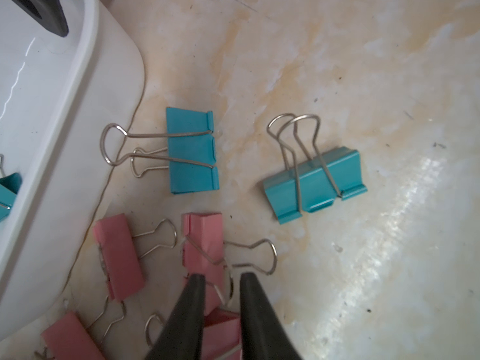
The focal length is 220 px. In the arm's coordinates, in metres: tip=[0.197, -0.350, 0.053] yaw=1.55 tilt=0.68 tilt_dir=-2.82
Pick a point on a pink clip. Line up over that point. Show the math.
Pink clip: pixel (111, 229)
Spot straight below the gripper: (219, 286)
Offset right in the image ≈ -0.084 m
Offset up in the image ≈ 0.017 m
Image right, in the arm's axes = (cos(yaw), sin(yaw)) = (cos(1.55), sin(1.55)) = (0.021, 1.000)
Image up, in the arm's axes = (-sin(yaw), cos(yaw)) = (-1.000, 0.021)
Move = offset right × image right + offset up × image up = -0.084 × (0.021, 1.000) + 0.017 × (-1.000, 0.021) = (-0.019, -0.084) m
Target = tip + move = (0.197, -0.350) + (-0.019, -0.084) = (0.178, -0.434) m
Length of the move = √((-0.019)² + (-0.084)²) = 0.086 m
Lined up before the move (within 0.02 m)? 0.086 ≥ 0.02, so no
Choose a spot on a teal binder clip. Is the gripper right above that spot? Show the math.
Teal binder clip: pixel (307, 186)
Spot straight below the gripper: (219, 286)
Offset right in the image ≈ 0.042 m
Offset up in the image ≈ 0.042 m
Image right, in the arm's axes = (cos(yaw), sin(yaw)) = (cos(1.55), sin(1.55)) = (0.021, 1.000)
Image up, in the arm's axes = (-sin(yaw), cos(yaw)) = (-1.000, 0.021)
Move = offset right × image right + offset up × image up = 0.042 × (0.021, 1.000) + 0.042 × (-1.000, 0.021) = (-0.041, 0.043) m
Target = tip + move = (0.197, -0.350) + (-0.041, 0.043) = (0.156, -0.307) m
Length of the move = √((-0.041)² + 0.043²) = 0.059 m
Lined up (within 0.02 m)? 0.059 ≥ 0.02, so no
